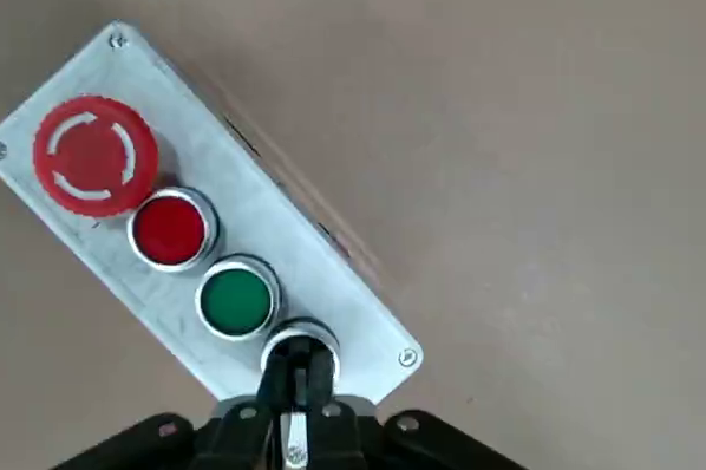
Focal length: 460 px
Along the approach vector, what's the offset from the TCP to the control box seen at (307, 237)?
0.5 inches from the fingertips.

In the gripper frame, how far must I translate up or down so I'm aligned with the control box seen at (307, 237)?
It's 1.7 inches up.

